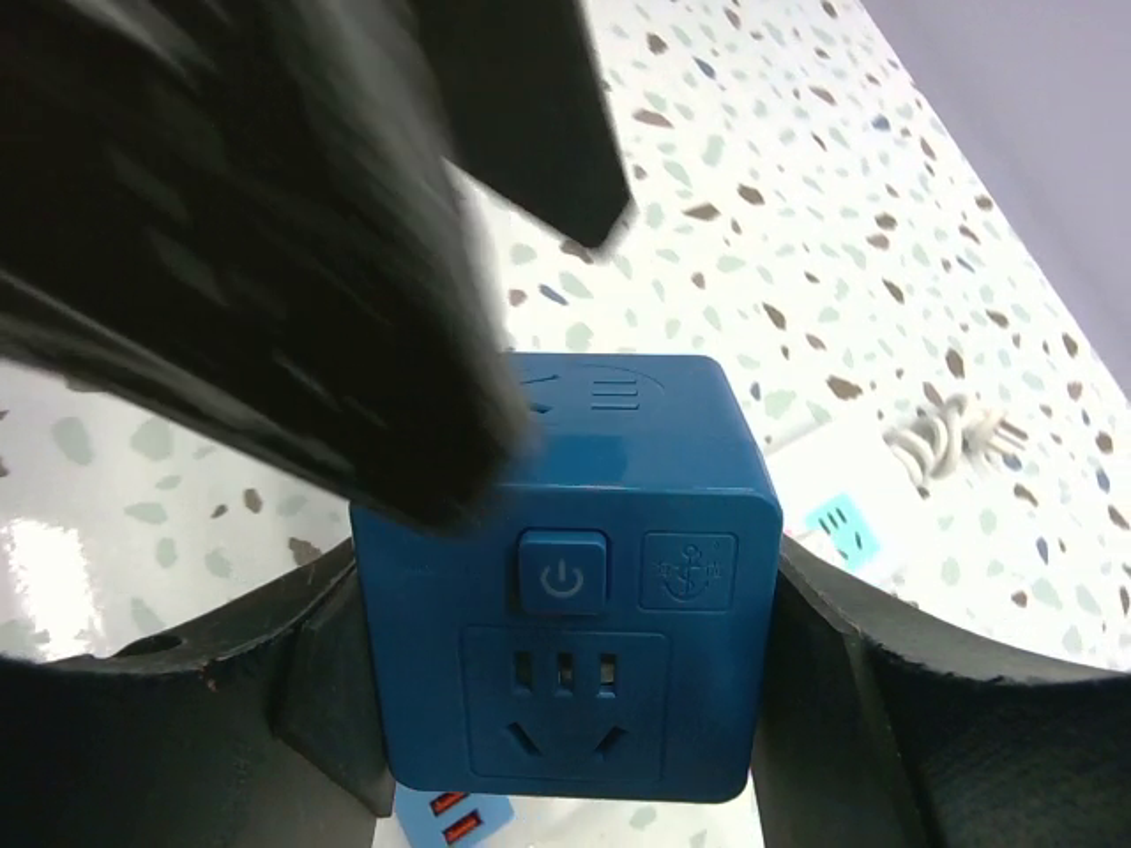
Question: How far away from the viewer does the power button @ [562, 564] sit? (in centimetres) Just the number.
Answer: 9.3

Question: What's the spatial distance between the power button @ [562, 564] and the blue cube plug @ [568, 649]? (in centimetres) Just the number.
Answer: 1.5

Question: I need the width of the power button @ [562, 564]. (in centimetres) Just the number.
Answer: 1.2

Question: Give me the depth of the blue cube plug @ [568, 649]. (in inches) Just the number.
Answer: 3.9

